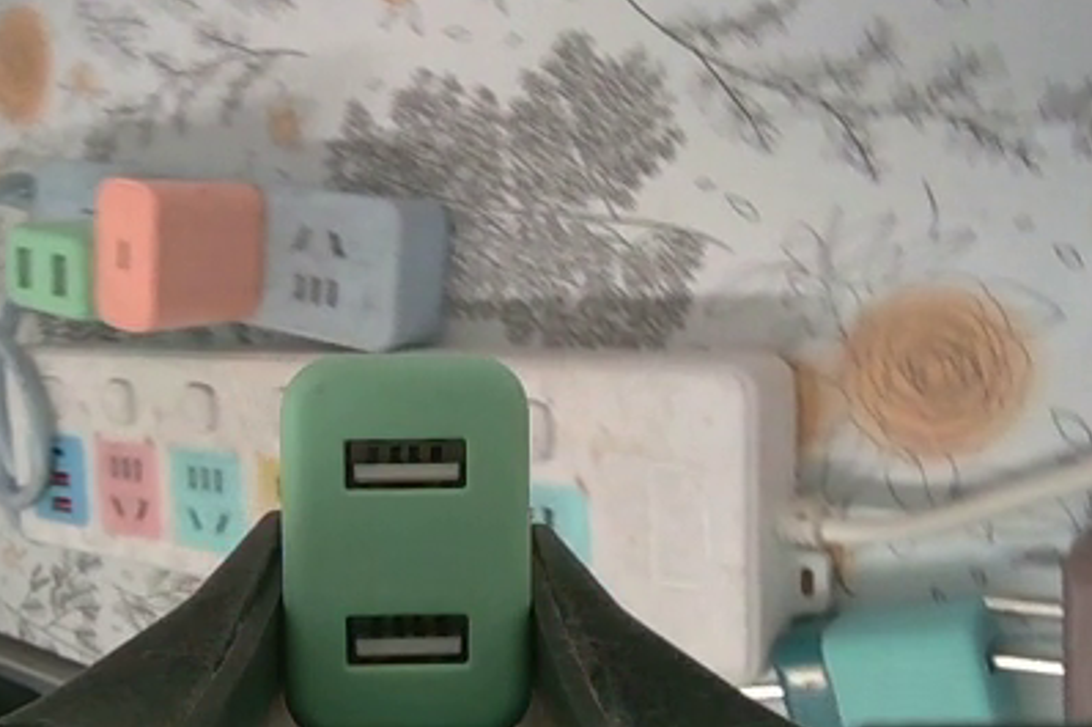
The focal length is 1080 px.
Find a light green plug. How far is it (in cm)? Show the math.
Pixel: (45, 264)
Edges: (50, 223), (50, 314)
Apparent size = 314 - 223 = 91 px
Real size: about 2.7 cm
Distance from the camera = focal length * real size / apparent size = 1080 * 2.7 / 91 = 32.0 cm
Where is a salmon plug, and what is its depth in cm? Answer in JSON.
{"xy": [182, 251], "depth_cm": 30.4}
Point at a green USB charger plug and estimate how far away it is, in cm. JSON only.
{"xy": [410, 547], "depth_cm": 11.5}
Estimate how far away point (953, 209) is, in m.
0.238
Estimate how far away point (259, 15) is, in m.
0.356
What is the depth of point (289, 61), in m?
0.350
